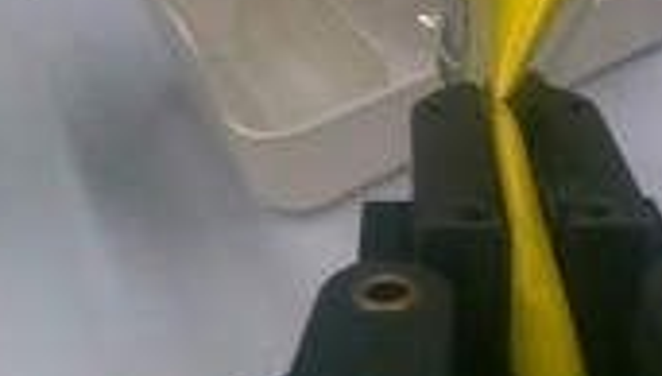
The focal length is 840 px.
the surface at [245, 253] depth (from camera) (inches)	13.0
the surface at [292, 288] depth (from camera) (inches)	12.4
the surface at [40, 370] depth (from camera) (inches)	12.2
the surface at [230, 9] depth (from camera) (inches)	16.1
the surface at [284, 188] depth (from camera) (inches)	12.7
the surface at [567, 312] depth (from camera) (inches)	3.0
